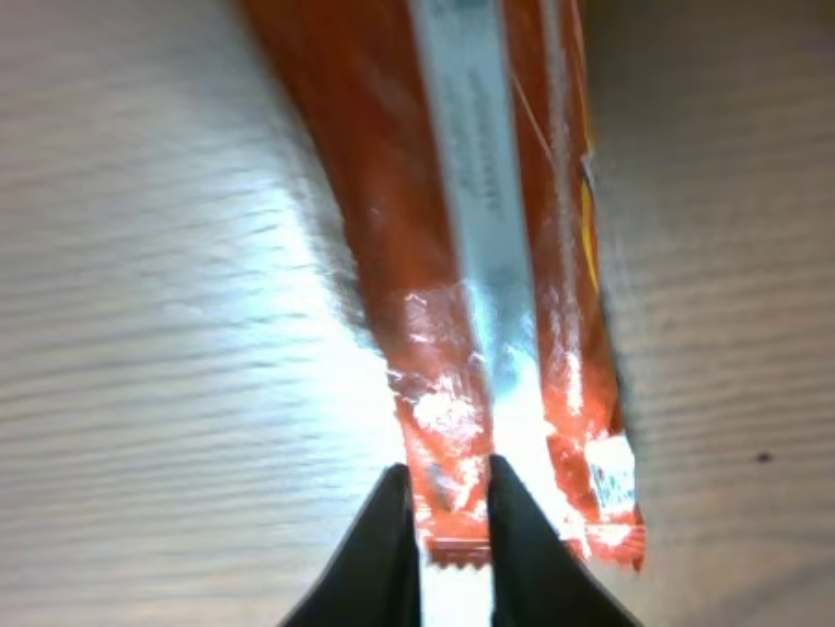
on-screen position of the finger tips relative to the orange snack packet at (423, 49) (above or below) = Below
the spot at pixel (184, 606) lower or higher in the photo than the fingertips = Lower
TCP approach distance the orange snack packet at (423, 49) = 1 cm
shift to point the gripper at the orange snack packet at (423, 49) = Left 0 cm; up 7 cm
